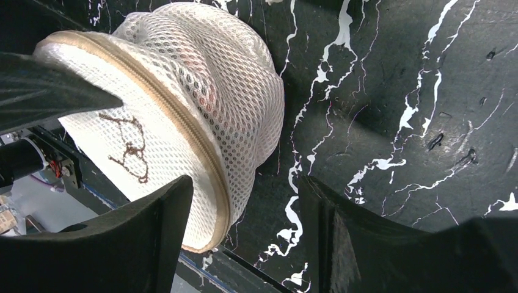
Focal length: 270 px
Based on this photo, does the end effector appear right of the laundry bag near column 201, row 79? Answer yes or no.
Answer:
yes
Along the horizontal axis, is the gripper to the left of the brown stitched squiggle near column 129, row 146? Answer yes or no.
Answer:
no
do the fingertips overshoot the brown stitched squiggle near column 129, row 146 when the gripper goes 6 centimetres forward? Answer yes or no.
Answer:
yes
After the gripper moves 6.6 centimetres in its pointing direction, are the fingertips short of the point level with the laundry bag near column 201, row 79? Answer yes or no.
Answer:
no
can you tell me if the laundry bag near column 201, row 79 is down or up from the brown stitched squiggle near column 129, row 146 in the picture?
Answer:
up
